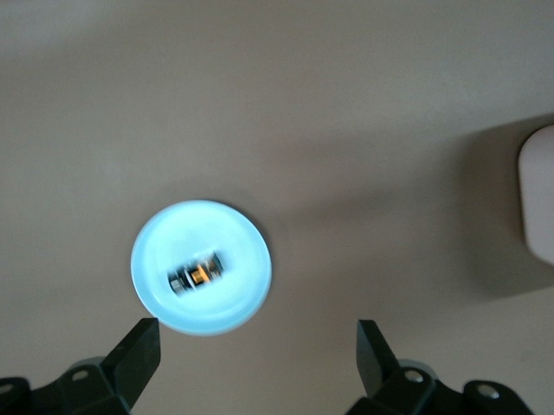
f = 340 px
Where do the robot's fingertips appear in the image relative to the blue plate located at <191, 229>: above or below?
Below
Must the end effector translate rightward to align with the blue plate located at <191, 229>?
No
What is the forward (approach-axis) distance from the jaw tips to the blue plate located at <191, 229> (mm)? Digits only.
291
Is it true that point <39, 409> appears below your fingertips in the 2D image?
Yes
